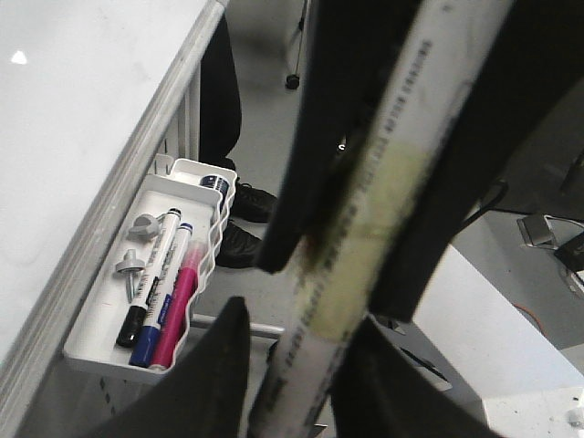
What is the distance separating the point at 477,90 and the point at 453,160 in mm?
14

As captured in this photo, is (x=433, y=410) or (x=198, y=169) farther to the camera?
(x=198, y=169)

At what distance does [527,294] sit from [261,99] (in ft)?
3.913

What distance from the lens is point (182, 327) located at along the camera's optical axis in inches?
15.18

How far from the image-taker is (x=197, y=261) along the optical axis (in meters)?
0.429

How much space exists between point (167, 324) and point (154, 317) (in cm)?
1.2

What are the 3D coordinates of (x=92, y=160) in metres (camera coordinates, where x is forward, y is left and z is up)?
(0.262, 0.116, 0.024)

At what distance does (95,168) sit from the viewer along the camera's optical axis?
0.861ft

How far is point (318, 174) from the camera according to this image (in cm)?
9.2

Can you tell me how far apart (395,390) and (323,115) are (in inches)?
2.05

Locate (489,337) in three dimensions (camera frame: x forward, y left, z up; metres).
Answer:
(0.422, -0.183, -0.127)

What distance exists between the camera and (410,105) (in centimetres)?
8.9

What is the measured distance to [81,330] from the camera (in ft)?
1.198

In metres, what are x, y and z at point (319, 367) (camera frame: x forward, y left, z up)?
(0.099, -0.006, -0.036)

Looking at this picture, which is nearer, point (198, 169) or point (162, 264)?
point (162, 264)

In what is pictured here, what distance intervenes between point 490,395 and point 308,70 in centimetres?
42.6

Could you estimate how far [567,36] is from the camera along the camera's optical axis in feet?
0.289

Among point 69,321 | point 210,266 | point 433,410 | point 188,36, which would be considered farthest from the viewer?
point 210,266

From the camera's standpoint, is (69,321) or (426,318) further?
(426,318)

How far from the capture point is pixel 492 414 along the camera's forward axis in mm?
410

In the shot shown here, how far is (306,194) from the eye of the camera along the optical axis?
0.092 m

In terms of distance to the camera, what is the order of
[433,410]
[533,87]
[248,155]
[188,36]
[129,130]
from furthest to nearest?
[248,155] → [188,36] → [129,130] → [533,87] → [433,410]

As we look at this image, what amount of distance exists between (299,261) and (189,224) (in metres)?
0.373
